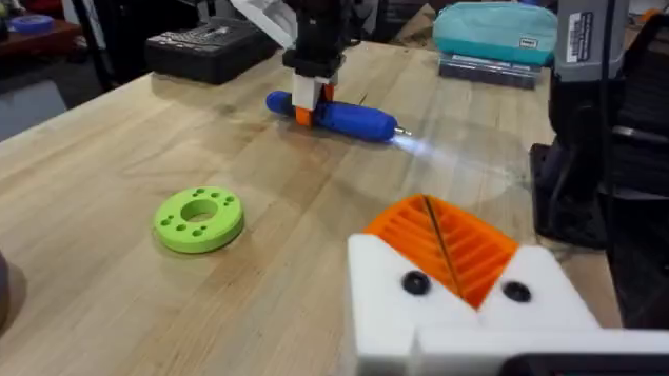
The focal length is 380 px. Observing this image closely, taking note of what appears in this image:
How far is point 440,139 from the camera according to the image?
57.6cm

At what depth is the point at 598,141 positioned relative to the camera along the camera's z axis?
15.03 inches

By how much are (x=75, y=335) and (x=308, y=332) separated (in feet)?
0.61

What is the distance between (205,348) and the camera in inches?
11.78

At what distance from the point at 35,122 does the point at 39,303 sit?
4.466 feet

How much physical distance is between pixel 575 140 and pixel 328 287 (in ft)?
0.94

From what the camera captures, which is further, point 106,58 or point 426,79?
point 106,58

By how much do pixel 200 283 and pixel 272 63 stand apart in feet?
1.92

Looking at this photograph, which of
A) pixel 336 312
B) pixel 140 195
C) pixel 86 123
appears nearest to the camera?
pixel 336 312

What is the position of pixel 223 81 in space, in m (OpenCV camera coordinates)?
(-0.208, -0.200, 0.723)

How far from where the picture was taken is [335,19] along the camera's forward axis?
468 mm

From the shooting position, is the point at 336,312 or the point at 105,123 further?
the point at 105,123

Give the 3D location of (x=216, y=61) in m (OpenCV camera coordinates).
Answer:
(-0.213, -0.228, 0.693)

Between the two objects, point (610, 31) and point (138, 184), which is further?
point (138, 184)

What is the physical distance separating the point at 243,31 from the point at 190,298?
0.62m

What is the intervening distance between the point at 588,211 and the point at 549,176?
2.19 inches

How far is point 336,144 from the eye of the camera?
1.826ft

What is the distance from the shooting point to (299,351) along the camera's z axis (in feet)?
0.98

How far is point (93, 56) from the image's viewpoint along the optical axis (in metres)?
2.41

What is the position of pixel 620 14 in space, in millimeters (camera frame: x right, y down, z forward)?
(247, -151, 337)

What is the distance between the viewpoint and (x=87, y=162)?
0.50m

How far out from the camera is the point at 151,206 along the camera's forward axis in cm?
43.4

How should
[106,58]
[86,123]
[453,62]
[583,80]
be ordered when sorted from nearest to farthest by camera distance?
[583,80]
[86,123]
[453,62]
[106,58]
